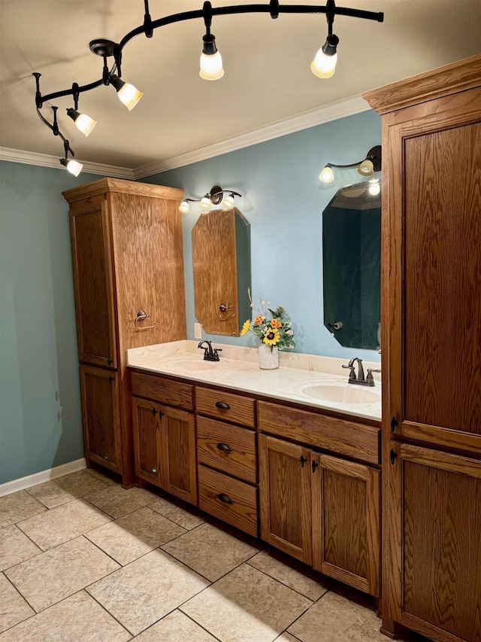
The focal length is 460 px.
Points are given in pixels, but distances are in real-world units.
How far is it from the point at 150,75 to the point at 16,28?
0.59 metres

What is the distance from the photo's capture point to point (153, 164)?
370 centimetres

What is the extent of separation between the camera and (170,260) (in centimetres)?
351

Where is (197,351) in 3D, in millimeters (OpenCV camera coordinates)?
(-332, 237, 3572)

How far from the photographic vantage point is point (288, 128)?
9.07ft

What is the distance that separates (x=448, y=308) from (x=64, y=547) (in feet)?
7.80

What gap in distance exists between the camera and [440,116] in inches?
62.2

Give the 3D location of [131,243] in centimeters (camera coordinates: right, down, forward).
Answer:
(-76, -54, 324)

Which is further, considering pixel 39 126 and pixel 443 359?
pixel 39 126

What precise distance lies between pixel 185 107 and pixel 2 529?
2696mm

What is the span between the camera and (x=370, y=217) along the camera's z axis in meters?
2.48

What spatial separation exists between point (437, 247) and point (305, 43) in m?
0.97

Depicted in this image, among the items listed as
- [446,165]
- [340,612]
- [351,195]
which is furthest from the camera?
[351,195]

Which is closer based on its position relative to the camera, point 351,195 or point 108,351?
point 351,195

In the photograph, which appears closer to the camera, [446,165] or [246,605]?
[446,165]

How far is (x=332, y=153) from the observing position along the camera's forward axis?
8.54 ft

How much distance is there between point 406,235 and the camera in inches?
67.0

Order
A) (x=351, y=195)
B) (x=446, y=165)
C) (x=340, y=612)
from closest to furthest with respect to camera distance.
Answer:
(x=446, y=165)
(x=340, y=612)
(x=351, y=195)

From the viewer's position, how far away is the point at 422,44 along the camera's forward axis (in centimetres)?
187

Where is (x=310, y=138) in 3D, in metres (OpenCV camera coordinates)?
(0.41, -1.05, 2.69)

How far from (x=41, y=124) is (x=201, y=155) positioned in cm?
110

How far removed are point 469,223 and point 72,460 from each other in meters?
3.27

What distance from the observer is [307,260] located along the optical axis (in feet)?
9.13
